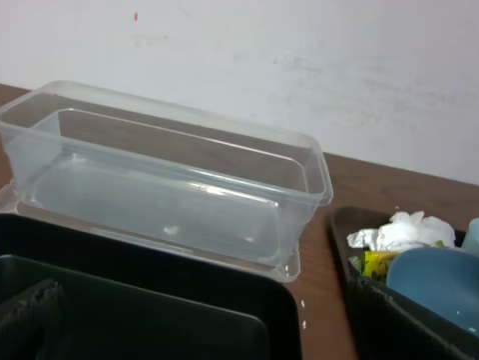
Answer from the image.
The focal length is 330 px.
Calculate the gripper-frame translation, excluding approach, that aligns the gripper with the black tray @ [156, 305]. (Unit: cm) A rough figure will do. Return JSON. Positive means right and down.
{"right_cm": -4, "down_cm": 14}
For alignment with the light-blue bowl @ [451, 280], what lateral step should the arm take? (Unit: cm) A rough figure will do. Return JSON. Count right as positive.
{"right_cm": 25}
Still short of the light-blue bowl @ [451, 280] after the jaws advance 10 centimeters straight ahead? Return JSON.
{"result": true}
